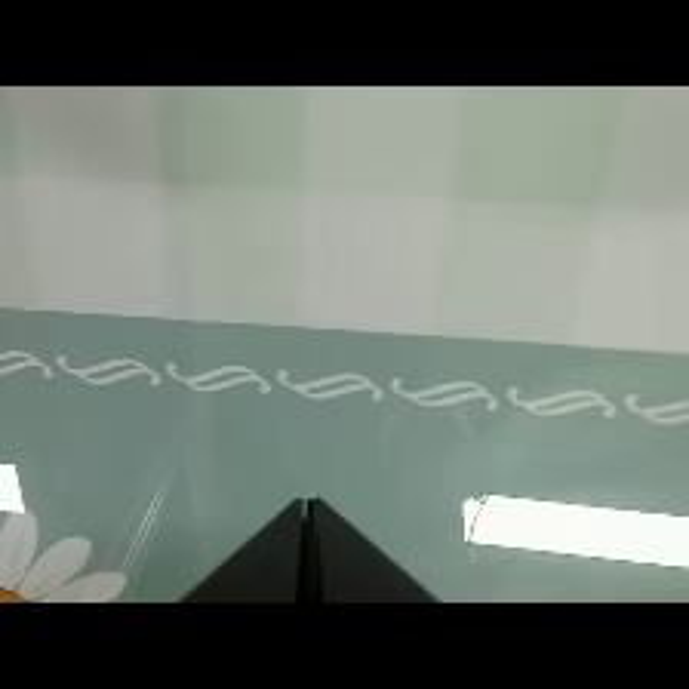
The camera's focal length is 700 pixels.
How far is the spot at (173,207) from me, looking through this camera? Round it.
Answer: About 8 inches.
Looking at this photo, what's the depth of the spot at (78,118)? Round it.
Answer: About 8 inches.
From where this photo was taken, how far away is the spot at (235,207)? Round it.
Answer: About 8 inches.
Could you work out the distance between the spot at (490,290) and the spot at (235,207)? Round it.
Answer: About 3 inches.
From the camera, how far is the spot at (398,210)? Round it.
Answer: About 8 inches.
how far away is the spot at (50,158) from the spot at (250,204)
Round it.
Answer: About 2 inches.
